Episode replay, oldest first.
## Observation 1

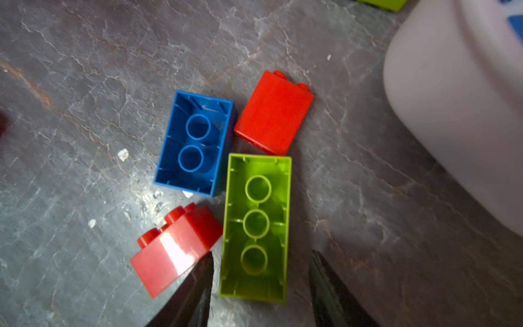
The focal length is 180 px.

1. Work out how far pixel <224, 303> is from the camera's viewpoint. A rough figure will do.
In this image, the depth of pixel <224, 303> is roughly 4 in.
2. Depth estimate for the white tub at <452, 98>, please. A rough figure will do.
The white tub at <452, 98> appears at a camera distance of 3 in.
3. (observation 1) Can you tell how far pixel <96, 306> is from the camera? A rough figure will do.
Looking through the camera, pixel <96, 306> is about 4 in away.
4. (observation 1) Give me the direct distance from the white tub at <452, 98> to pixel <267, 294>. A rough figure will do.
The straight-line distance between the white tub at <452, 98> and pixel <267, 294> is 4 in.
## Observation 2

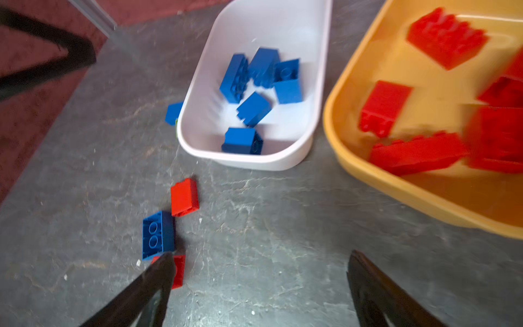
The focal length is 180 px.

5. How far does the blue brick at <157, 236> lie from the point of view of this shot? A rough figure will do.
Measured from the camera, the blue brick at <157, 236> is 9 in away.
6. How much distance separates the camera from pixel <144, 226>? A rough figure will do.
The camera sees pixel <144, 226> at a depth of 9 in.
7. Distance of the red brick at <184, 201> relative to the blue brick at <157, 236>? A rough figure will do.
In the real scene, the blue brick at <157, 236> and the red brick at <184, 201> are separated by 2 in, point to point.
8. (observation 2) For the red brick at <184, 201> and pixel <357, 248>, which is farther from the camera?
Seen from the camera, of the red brick at <184, 201> and pixel <357, 248> the further one is the red brick at <184, 201>.
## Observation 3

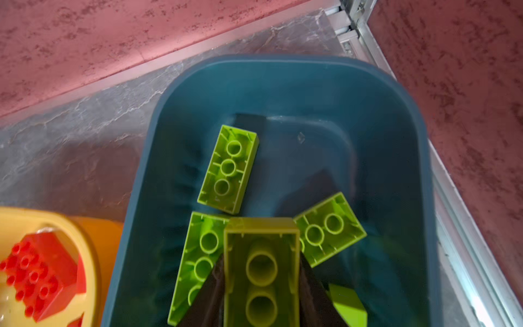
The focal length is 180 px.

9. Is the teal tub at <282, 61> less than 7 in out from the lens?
yes
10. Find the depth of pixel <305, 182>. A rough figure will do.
Seen from the camera, pixel <305, 182> lies at a depth of 6 in.
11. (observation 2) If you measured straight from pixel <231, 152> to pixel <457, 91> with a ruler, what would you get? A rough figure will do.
Going straight from pixel <231, 152> to pixel <457, 91> covers 10 in.
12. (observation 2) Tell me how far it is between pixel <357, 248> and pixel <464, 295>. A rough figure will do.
The 3D distance between pixel <357, 248> and pixel <464, 295> comes to 3 in.
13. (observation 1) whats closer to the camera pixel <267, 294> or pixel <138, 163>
In the depth comparison of pixel <267, 294> and pixel <138, 163>, the closer one is pixel <267, 294>.
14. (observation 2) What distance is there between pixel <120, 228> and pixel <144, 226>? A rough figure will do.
A string stretched from pixel <120, 228> to pixel <144, 226> would measure 3 in.
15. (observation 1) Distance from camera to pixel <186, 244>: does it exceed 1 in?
yes
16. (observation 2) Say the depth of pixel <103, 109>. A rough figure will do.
Pixel <103, 109> lies at roughly 17 in from the camera.
